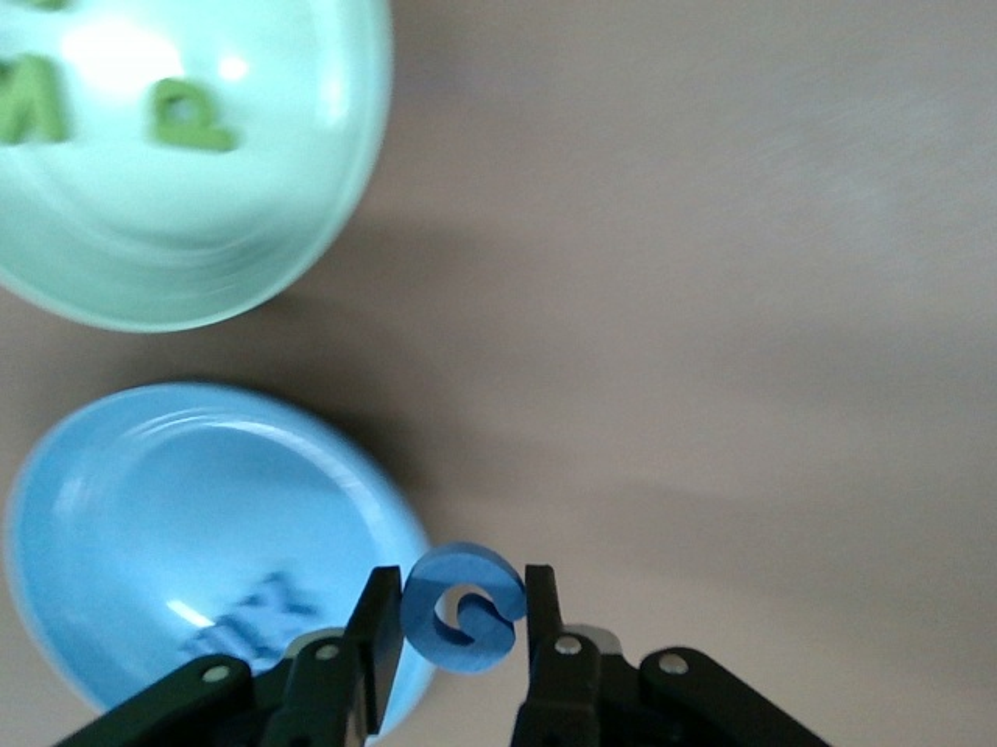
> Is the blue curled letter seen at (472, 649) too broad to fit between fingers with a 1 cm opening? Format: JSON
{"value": true}
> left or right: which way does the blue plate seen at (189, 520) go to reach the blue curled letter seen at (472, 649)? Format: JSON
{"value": "right"}
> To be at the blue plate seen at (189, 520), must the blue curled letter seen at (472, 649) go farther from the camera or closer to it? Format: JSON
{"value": "farther"}
